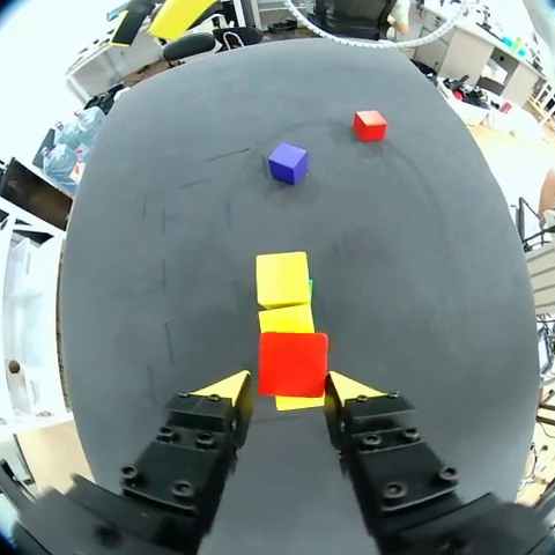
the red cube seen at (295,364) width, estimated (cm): 3.1
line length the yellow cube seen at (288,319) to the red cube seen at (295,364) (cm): 3.6
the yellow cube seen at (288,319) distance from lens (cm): 13.7
